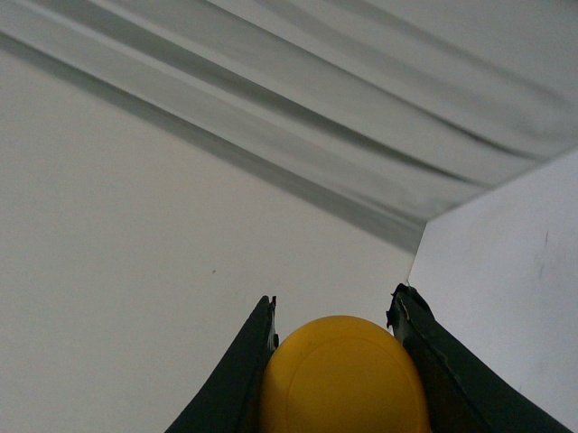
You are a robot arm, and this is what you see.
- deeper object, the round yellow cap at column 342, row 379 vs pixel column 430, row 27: pixel column 430, row 27
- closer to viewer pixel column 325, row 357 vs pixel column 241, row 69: pixel column 325, row 357
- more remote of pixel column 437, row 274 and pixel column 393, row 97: pixel column 437, row 274
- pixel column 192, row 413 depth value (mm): 61
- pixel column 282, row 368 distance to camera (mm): 76
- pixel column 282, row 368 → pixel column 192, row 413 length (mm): 21
